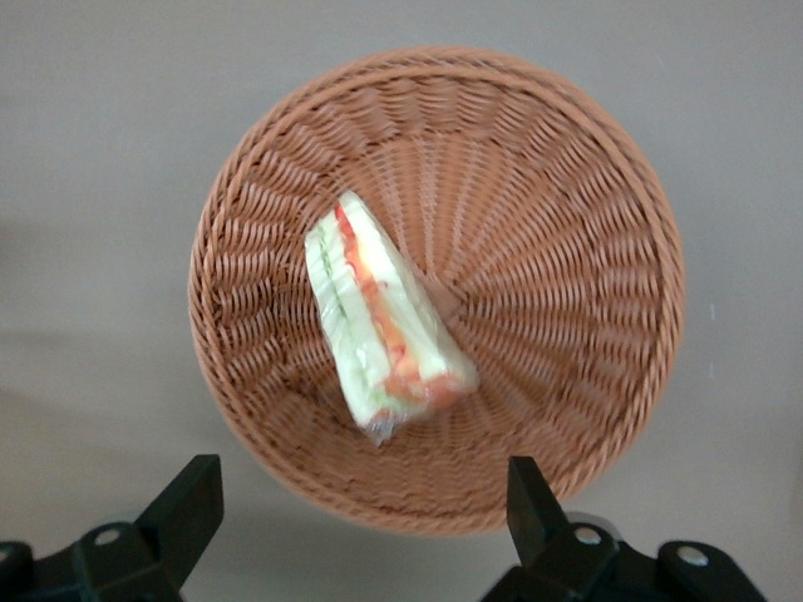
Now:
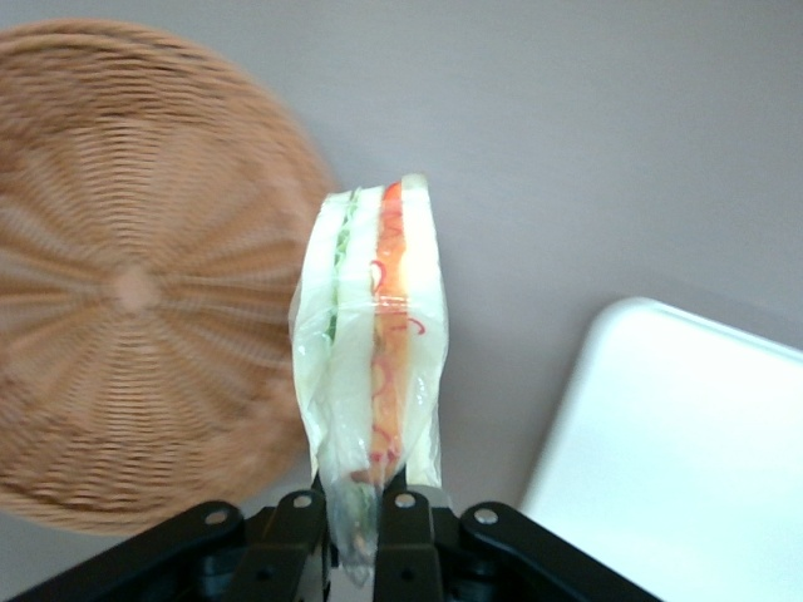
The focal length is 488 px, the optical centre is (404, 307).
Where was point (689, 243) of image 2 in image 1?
out of view
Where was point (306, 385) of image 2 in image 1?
moved
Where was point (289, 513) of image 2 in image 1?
on the gripper
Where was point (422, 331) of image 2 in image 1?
moved
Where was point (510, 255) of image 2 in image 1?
[779, 175]
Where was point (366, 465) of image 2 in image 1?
moved
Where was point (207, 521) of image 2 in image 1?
on the gripper
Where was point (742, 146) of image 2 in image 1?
out of view
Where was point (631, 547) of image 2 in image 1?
out of view
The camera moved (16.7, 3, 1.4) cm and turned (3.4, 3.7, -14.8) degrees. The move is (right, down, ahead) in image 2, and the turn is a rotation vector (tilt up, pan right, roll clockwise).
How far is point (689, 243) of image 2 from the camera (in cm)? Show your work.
In image 1: out of view, so can't triangulate
Estimated depth ≈ 32.0 cm
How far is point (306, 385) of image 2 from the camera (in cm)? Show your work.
In image 1: it moved, so can't triangulate
Estimated depth ≈ 13.6 cm
